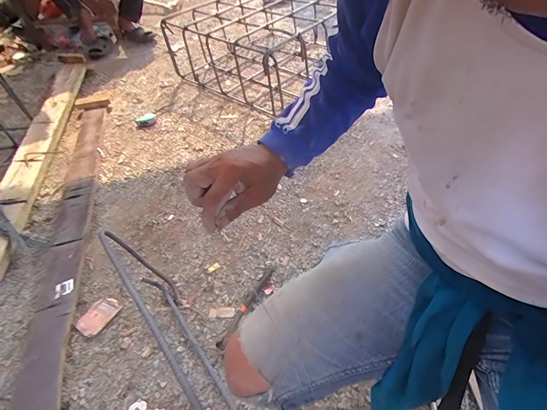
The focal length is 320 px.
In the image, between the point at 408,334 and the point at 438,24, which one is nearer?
the point at 438,24

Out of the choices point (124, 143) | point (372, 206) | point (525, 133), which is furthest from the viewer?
point (124, 143)

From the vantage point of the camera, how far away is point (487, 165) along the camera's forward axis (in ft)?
0.71

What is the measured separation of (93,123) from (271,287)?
110.5 cm

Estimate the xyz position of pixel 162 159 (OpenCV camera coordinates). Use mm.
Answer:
(-406, -169, 1231)

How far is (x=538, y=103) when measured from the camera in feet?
0.55

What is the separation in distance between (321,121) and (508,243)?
0.887 feet

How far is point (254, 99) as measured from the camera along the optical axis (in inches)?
57.58

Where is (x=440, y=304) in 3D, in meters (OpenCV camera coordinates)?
(0.197, 0.117, 0.356)

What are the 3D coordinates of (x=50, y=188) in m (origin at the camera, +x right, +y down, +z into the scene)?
(-0.730, -0.053, 1.136)

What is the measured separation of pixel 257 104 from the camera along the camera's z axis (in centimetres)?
141.8

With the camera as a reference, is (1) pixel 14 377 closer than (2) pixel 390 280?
No

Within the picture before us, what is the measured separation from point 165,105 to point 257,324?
4.399 feet

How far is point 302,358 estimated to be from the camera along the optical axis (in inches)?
16.96

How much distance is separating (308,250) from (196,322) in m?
0.32

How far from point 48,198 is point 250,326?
94.4 cm

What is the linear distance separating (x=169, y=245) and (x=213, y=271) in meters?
0.17

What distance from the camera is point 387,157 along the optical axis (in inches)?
41.39

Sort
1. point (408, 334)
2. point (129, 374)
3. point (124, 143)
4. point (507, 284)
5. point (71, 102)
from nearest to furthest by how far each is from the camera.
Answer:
1. point (507, 284)
2. point (408, 334)
3. point (129, 374)
4. point (124, 143)
5. point (71, 102)

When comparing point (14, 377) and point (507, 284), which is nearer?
point (507, 284)

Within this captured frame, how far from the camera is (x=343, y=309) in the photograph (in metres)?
0.42

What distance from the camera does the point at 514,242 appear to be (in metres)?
0.24

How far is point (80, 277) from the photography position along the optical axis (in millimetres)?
871
